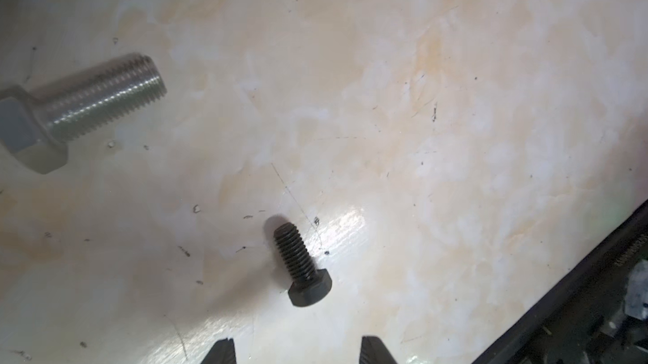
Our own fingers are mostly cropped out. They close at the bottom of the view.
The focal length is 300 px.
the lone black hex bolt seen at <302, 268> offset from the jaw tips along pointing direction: 4.1 centimeters
